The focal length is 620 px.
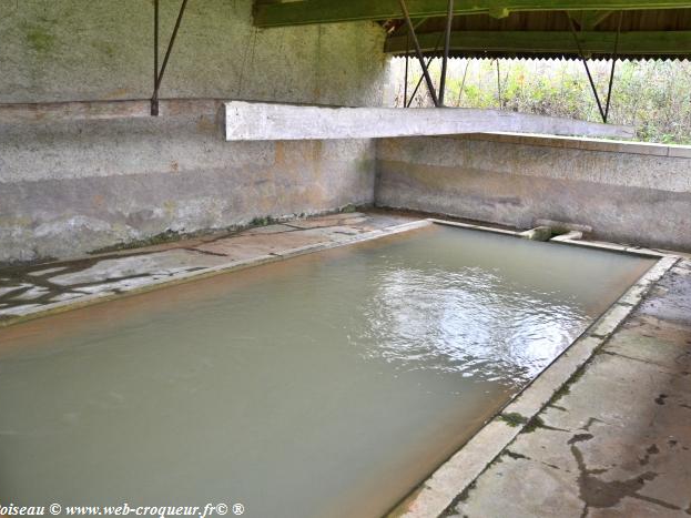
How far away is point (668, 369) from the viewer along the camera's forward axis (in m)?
4.46

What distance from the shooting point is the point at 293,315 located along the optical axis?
5.36 metres

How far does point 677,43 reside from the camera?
27.6ft

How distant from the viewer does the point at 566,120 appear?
748 cm

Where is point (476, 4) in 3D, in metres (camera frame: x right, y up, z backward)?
(1.37, 2.66, -6.46)

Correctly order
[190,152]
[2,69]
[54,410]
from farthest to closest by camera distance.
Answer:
[190,152], [2,69], [54,410]

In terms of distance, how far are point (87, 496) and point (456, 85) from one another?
1459 centimetres

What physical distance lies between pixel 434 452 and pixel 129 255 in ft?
15.1

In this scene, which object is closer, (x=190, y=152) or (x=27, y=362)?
(x=27, y=362)

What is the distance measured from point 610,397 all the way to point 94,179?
5616 millimetres

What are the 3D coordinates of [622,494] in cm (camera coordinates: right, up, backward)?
(134, -113, -296)

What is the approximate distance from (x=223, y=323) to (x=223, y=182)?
3.61m

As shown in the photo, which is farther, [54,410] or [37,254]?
[37,254]

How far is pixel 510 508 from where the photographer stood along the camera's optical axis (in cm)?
280

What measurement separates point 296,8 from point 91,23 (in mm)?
2489

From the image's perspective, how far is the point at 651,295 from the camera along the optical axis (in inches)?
245

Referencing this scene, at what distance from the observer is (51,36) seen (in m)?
6.22

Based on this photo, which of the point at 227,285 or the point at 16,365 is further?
the point at 227,285

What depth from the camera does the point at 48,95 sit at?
630cm

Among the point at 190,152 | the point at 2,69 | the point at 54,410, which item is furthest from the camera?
the point at 190,152

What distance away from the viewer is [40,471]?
10.2 feet

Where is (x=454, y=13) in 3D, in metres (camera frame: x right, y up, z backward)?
(1.26, 2.84, -7.13)

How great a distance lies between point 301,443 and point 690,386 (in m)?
2.74
